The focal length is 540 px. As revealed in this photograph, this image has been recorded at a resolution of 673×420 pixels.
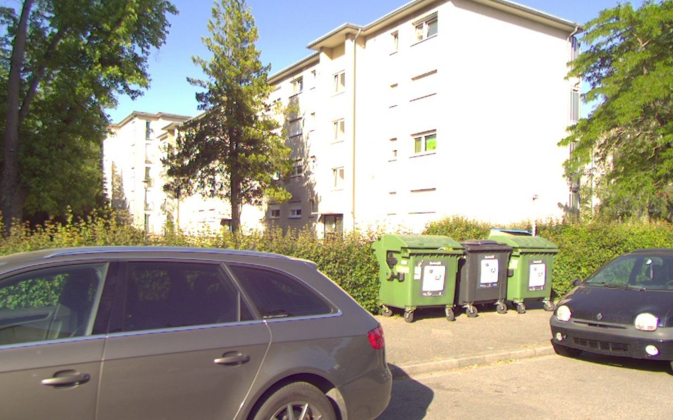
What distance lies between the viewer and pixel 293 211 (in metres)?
36.4

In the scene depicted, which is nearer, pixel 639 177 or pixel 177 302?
pixel 177 302

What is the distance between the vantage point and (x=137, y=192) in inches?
2415

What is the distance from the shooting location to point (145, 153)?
62198mm

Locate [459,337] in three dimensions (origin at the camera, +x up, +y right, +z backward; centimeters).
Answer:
(-174, 173, -780)

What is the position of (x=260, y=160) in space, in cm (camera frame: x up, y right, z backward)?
(256, -413, -2888)

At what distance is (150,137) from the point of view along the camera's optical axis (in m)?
62.4

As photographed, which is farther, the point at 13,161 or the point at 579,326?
the point at 13,161

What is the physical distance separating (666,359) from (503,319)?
3.03 metres

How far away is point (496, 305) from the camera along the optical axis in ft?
34.5

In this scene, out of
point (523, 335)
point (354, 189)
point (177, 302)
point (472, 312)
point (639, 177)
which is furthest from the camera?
point (354, 189)

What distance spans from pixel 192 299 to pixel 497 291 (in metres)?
7.67

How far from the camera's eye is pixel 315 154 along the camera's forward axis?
3398 centimetres

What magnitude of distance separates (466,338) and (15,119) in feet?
59.2

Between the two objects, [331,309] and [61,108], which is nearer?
[331,309]

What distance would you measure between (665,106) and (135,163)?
5267 centimetres

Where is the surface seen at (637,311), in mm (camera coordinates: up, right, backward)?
(-1147, 3498, -6617)

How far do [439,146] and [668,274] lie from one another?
1866 cm

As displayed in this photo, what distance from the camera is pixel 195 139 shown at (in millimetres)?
27942

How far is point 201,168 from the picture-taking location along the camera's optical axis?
90.7ft

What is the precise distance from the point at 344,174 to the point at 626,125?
1318 centimetres

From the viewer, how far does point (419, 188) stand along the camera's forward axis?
26.6m

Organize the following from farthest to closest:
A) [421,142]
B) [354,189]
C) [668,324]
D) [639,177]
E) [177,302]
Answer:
1. [354,189]
2. [421,142]
3. [639,177]
4. [668,324]
5. [177,302]
